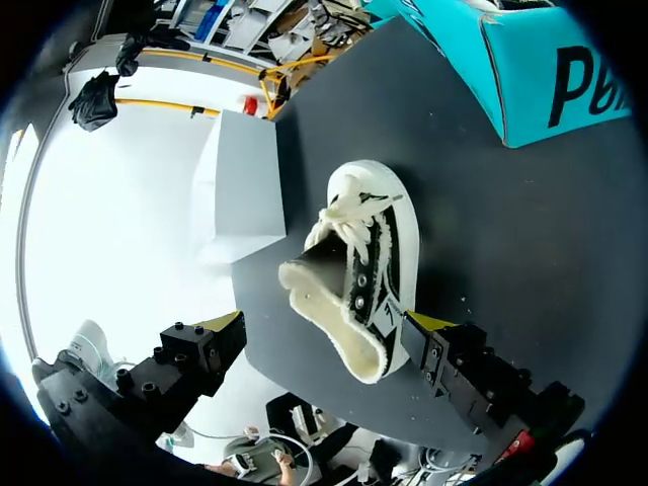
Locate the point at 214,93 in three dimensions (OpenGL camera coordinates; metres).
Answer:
(-1.103, 1.457, -1.536)

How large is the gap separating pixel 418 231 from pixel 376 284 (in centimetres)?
8.0

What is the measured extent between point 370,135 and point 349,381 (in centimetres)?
37.1

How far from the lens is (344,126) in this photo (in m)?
0.296

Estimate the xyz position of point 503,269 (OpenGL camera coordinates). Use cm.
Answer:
(16.6, -2.7, -14.7)

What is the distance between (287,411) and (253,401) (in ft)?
1.215

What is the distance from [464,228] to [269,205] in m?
0.337

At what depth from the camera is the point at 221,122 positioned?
1.174ft

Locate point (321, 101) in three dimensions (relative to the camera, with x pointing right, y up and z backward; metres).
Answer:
(-0.007, 0.256, -0.336)

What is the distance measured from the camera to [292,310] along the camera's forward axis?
15.91 inches

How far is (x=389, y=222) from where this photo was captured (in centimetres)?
19.7

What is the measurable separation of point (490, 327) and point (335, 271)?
167 millimetres

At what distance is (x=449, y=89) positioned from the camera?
17.1 cm

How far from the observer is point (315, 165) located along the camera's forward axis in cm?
34.8

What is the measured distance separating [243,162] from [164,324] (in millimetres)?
1325

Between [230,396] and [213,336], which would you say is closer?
[213,336]

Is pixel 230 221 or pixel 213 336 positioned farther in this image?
pixel 230 221

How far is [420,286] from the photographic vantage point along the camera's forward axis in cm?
21.5

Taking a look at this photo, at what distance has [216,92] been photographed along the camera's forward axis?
1534mm

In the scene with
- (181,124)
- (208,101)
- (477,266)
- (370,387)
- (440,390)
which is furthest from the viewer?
(208,101)

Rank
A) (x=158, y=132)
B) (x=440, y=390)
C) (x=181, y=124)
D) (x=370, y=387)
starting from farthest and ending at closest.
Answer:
(x=181, y=124)
(x=158, y=132)
(x=370, y=387)
(x=440, y=390)

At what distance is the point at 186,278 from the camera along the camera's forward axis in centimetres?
123.7

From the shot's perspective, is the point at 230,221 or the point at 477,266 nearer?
the point at 477,266
